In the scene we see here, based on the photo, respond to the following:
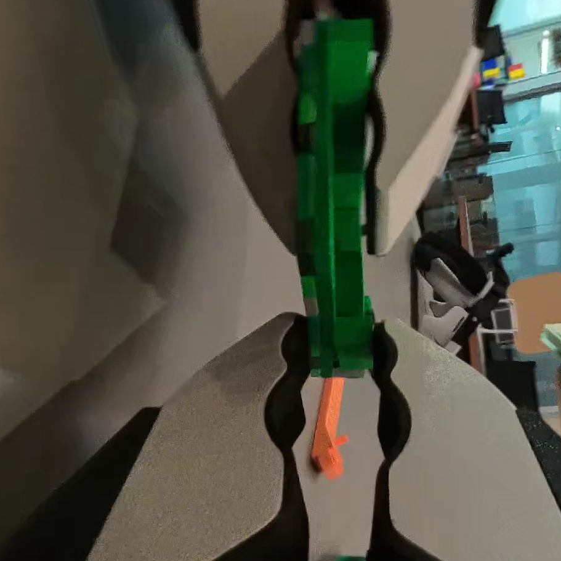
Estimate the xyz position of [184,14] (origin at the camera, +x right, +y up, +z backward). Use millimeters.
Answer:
(-21, 60, -132)

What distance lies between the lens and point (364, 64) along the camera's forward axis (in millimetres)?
124

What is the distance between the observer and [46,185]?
0.404 ft

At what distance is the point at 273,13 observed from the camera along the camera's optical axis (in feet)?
0.427

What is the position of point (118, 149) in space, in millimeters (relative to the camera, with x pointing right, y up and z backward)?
(-42, 33, -148)

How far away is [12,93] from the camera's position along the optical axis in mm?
121

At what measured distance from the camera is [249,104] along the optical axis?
13.3cm

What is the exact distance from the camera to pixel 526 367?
2720 mm

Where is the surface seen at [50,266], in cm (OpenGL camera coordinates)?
(-4.9, 0.1, -11.9)

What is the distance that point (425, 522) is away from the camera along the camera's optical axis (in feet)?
0.214

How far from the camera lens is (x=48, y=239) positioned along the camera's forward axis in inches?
4.74

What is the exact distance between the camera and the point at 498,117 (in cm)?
364.2
